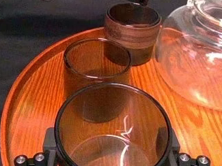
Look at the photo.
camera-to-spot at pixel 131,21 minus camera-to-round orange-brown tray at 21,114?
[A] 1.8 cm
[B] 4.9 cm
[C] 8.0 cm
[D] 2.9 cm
C
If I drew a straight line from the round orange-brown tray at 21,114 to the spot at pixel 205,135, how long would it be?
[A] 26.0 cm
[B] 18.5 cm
B
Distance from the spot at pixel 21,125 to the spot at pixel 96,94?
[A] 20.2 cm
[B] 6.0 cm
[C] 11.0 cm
C
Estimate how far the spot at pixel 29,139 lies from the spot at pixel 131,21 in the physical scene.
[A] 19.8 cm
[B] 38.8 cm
A
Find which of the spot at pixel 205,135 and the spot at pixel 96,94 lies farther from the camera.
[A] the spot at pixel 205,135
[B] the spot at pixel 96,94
A
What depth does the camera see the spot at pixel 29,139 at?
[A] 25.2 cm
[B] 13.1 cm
A
